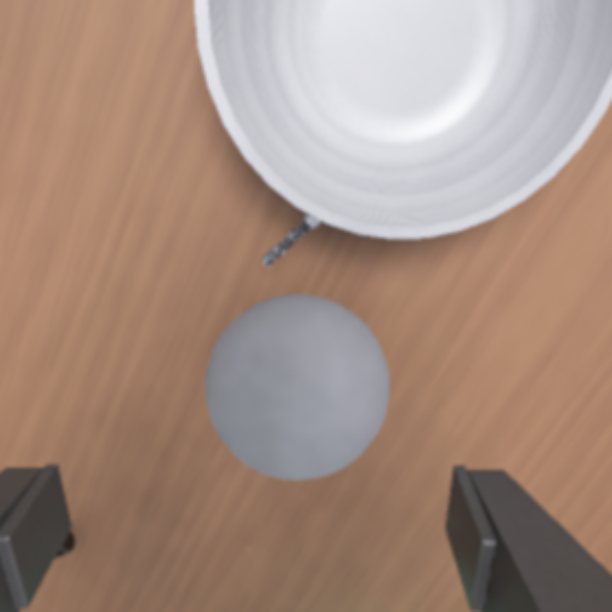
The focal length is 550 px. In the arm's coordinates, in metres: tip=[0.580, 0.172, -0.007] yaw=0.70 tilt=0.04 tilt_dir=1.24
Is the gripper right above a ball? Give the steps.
Ball: pixel (297, 387)
Going straight down, the gripper lands at: (264, 398)
Error right in the image: about 0.008 m
Error up in the image: about 0.004 m
Image right, in the arm's axes = (cos(yaw), sin(yaw)) = (cos(0.70), sin(0.70)) = (0.765, 0.644)
Image up, in the arm's axes = (-sin(yaw), cos(yaw)) = (-0.644, 0.765)
Move = error right * image right + error up * image up = 0.008 * (0.765, 0.644) + 0.004 * (-0.644, 0.765) = (0.004, 0.008) m
New position = tip + move = (0.580, 0.172) + (0.004, 0.008) = (0.584, 0.180) m
Distance to move = sqrt(0.004^2 + 0.008^2) = 0.009 m
Lined up (within 0.02 m)? 0.009 < 0.02, so yes
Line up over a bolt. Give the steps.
Bolt: pixel (292, 238)
Going straight down, the gripper lands at: (264, 398)
Error right in the image: about 0.007 m
Error up in the image: about 0.030 m
Image right, in the arm's axes = (cos(yaw), sin(yaw)) = (cos(0.70), sin(0.70)) = (0.765, 0.644)
Image up, in the arm's axes = (-sin(yaw), cos(yaw)) = (-0.644, 0.765)
Move = error right * image right + error up * image up = 0.007 * (0.765, 0.644) + 0.030 * (-0.644, 0.765) = (-0.014, 0.027) m
New position = tip + move = (0.580, 0.172) + (-0.014, 0.027) = (0.566, 0.199) m
Distance to move = sqrt((-0.014)^2 + 0.027^2) = 0.030 m
Lined up already (within 0.02 m)? 0.030 >= 0.02, so no
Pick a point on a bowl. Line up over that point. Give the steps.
Bowl: pixel (415, 51)
Going straight down, the gripper lands at: (264, 398)
Error right in the image: about 0.043 m
Error up in the image: about 0.085 m
Image right, in the arm's axes = (cos(yaw), sin(yaw)) = (cos(0.70), sin(0.70)) = (0.765, 0.644)
Image up, in the arm's axes = (-sin(yaw), cos(yaw)) = (-0.644, 0.765)
Move = error right * image right + error up * image up = 0.043 * (0.765, 0.644) + 0.085 * (-0.644, 0.765) = (-0.022, 0.093) m
New position = tip + move = (0.580, 0.172) + (-0.022, 0.093) = (0.558, 0.265) m
Distance to move = sqrt((-0.022)^2 + 0.093^2) = 0.096 m
Lined up already (within 0.02 m)? 0.096 >= 0.02, so no
